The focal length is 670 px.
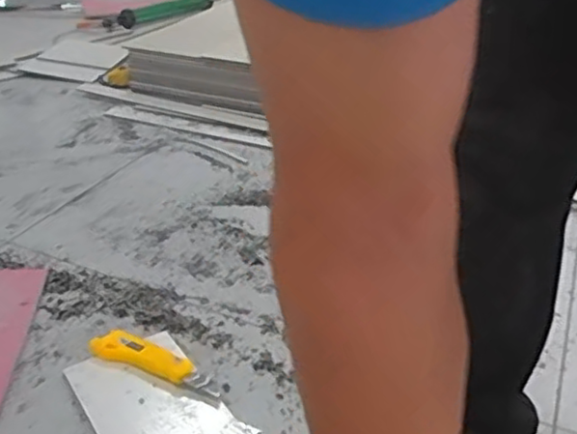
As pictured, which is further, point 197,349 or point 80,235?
point 80,235

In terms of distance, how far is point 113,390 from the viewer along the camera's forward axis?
0.729m

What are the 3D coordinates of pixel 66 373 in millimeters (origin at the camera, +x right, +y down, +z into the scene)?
(-249, 175, 743)

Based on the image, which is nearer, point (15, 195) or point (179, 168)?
point (15, 195)

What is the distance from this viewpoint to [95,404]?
707 millimetres

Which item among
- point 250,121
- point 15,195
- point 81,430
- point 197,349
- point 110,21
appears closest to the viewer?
point 81,430

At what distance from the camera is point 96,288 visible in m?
0.887

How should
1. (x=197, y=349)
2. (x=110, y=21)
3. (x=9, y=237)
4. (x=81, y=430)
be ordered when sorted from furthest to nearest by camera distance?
(x=110, y=21), (x=9, y=237), (x=197, y=349), (x=81, y=430)

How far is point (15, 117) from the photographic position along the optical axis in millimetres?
1317

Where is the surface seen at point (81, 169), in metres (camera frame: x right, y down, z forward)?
(-0.369, -0.083, 1.161)

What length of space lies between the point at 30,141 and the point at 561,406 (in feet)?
3.153

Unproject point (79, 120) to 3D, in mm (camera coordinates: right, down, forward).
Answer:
(-435, -200, 1351)

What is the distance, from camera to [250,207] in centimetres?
111.3

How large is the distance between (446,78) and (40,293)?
736 mm

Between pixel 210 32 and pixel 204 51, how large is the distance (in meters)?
0.124

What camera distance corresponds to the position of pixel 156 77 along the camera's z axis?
4.801 feet

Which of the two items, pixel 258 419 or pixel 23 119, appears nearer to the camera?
pixel 258 419

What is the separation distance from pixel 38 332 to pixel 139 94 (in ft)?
2.520

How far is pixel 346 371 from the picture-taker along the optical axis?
0.282 meters

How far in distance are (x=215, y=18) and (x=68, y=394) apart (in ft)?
3.588

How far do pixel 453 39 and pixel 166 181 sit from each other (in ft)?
3.201

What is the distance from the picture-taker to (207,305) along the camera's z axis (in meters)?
0.886

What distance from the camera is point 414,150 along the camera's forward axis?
9.72 inches
